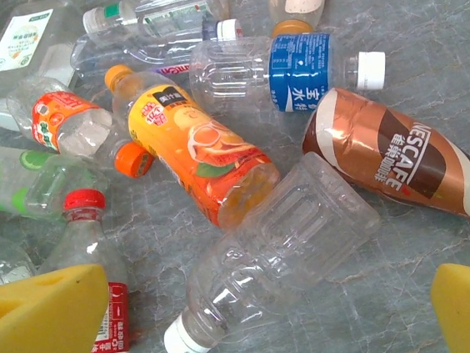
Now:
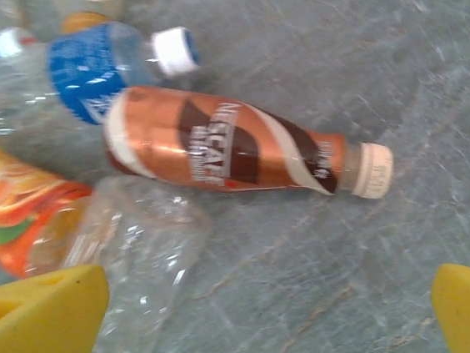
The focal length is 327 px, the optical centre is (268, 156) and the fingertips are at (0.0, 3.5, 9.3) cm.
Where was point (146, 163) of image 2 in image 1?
[336, 152]
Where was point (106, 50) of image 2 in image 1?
[324, 54]
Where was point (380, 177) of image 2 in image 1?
out of view
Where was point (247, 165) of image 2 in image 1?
[429, 180]
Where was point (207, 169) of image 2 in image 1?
[393, 172]
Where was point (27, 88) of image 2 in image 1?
[244, 65]
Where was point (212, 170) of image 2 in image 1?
[397, 174]
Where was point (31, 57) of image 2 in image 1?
[253, 44]
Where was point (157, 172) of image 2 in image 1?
[341, 162]
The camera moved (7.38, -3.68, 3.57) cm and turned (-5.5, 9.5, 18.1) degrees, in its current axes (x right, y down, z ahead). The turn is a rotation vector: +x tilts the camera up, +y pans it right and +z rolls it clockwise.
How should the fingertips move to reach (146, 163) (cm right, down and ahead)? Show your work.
In image 1: (336, 152)
Lens distortion: small
With the camera's turn undone = (336, 152) rotated by (5.5, -9.5, -18.1) degrees = (273, 109)
Parallax in x = 273 - 146 = 127 px
Pixels from centre = 273 - 268 = 5 px
Depth = (focal length × move right - pixels from centre × move ahead) / parallax = (327 × 7.38 - 5 × 3.57) / 127 = (2413.26 - 17.85) / 127 = 2395.41 / 127 = 18.9 cm
Right of the camera = (x - centre x) × depth / focal length = (146 - 268) × 18.9 / 327 = -7.1 cm
Down from the camera = (y - centre y) × depth / focal length = (163 - 156) × 18.9 / 327 = 0.4 cm
From the fingertips = (right, down, depth) - fingertips = (-7.1, 0.4, 18.9) - (0.0, 3.5, 9.3) = (-7.1, -3.1, 9.6) cm
If I closed now, would that point be between the fingertips? no
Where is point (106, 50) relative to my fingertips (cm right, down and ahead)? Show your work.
In image 1: (324, 54)
Lens distortion: small
With the camera's turn undone = (324, 54) rotated by (5.5, -9.5, -18.1) degrees = (231, 15)
Parallax in x = 231 - 106 = 125 px
Pixels from centre = 231 - 268 = -37 px
Depth = (focal length × move right - pixels from centre × move ahead) / parallax = (327 × 7.38 - (-37) × 3.57) / 125 = (2413.26 - (-132.09)) / 125 = 2545.35 / 125 = 20.4 cm
Right of the camera ≈ -10.3 cm
Down from the camera ≈ -6.7 cm
From the fingertips = (right, down, depth) - fingertips = (-10.3, -6.7, 20.4) - (0.0, 3.5, 9.3) = (-10.3, -10.2, 11.1) cm
If I closed now, would that point be between the fingertips? no
